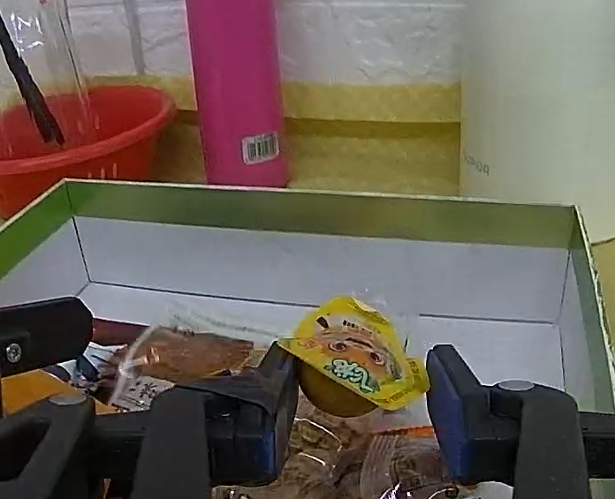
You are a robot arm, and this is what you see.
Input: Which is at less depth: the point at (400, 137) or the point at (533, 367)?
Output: point at (533, 367)
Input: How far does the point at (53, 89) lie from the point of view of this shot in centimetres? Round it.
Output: 47
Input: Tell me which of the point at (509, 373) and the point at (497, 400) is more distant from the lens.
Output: point at (509, 373)
